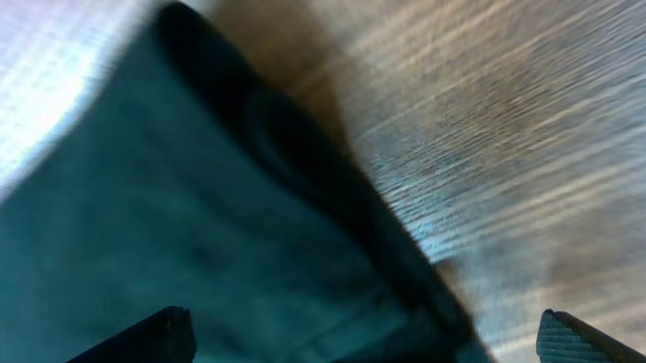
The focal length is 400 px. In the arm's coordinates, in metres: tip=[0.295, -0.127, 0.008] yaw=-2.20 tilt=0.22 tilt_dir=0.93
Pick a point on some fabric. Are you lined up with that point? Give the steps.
Fabric: at (194, 206)
Going straight down, the gripper lands at: (377, 286)
Gap right in the picture ~ -0.053 m
Gap up in the picture ~ 0.018 m
Picture right, in the arm's axes = (cos(yaw), sin(yaw)) = (cos(-2.20), sin(-2.20)) = (-0.589, -0.808)
Picture up, in the arm's axes = (-sin(yaw), cos(yaw)) = (0.808, -0.589)
Move = gap right * picture right + gap up * picture up = -0.053 * (-0.589, -0.808) + 0.018 * (0.808, -0.589) = (0.046, 0.032) m
Target = tip + move = (0.295, -0.127) + (0.046, 0.032) = (0.341, -0.095) m
Length of the move = sqrt(0.046**2 + 0.032**2) = 0.056 m
Lined up (within 0.02 m)? 0.056 >= 0.02, so no
